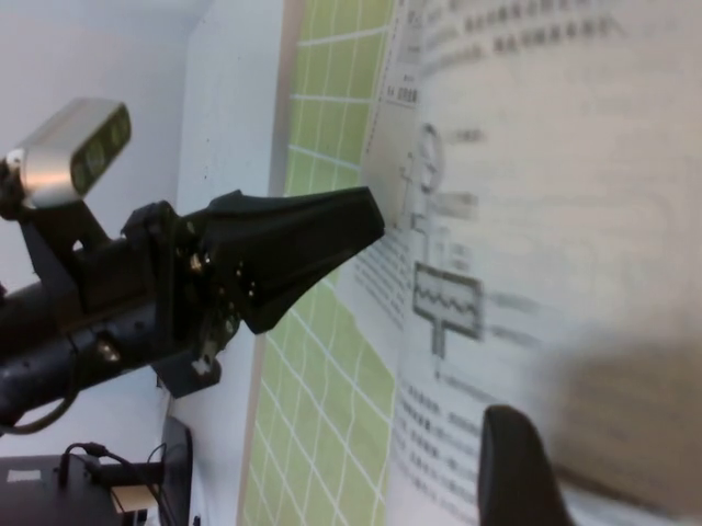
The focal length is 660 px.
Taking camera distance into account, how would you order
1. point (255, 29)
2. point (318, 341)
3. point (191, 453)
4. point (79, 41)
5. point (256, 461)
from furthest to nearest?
point (79, 41)
point (191, 453)
point (255, 29)
point (256, 461)
point (318, 341)

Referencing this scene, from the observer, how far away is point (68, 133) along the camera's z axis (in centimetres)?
28.5

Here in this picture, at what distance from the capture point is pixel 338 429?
1.357 feet

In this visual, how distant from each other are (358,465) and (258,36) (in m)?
0.48

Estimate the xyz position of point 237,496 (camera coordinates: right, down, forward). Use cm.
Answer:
(-10.3, 20.3, 61.9)

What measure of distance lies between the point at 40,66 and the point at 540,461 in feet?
4.65

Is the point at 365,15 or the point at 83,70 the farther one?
the point at 83,70

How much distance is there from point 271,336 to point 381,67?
0.26 m

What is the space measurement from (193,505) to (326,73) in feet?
1.82

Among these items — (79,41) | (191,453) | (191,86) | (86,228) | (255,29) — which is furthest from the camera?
(79,41)

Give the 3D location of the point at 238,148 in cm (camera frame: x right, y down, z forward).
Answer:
(-12.3, -14.4, 74.1)

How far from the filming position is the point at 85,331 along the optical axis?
0.28m

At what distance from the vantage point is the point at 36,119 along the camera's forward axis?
130.8 cm

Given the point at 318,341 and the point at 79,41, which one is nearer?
the point at 318,341

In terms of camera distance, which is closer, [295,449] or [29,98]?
[295,449]

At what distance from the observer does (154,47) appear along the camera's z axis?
1.33m

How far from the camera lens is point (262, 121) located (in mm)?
655

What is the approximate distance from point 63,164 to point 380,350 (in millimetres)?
158

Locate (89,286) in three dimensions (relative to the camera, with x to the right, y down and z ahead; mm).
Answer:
(-111, 4, 285)

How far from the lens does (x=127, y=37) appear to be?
1324 mm

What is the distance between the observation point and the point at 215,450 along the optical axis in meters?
0.72

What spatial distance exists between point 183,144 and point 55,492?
567 millimetres

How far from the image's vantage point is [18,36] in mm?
1268
